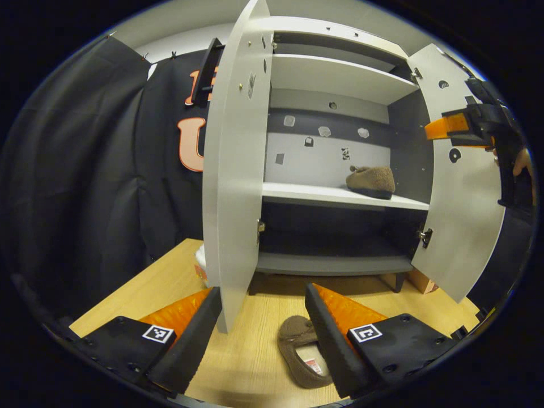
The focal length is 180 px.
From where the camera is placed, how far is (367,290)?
1.491 ft

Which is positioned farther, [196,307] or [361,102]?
[361,102]

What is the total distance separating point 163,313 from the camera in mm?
82

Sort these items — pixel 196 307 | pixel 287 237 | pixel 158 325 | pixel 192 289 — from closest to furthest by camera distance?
pixel 158 325, pixel 196 307, pixel 192 289, pixel 287 237

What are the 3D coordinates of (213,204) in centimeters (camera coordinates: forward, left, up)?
(14.5, 4.8, 0.0)

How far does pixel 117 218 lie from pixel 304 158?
0.922 metres

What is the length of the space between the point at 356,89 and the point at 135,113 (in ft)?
3.500

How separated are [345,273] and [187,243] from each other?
0.654 m

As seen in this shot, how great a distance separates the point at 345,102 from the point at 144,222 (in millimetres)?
1172

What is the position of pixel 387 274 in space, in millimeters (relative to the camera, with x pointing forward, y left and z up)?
(528, -438, -293)

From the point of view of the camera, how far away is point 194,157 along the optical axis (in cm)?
77.4

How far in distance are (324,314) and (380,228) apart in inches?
27.54

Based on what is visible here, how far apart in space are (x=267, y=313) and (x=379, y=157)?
0.750 m

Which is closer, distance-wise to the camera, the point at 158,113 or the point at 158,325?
the point at 158,325

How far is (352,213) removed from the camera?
65.3cm

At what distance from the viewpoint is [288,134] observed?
642 millimetres

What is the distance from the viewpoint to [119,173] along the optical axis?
648 millimetres

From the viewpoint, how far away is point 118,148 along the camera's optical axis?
1.996ft

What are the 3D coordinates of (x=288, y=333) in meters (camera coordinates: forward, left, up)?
(0.295, -0.042, -0.315)

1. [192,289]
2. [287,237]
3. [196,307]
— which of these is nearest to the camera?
[196,307]

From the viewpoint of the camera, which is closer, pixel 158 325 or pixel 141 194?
pixel 158 325

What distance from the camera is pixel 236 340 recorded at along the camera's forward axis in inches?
10.98

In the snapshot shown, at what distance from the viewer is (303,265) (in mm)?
421
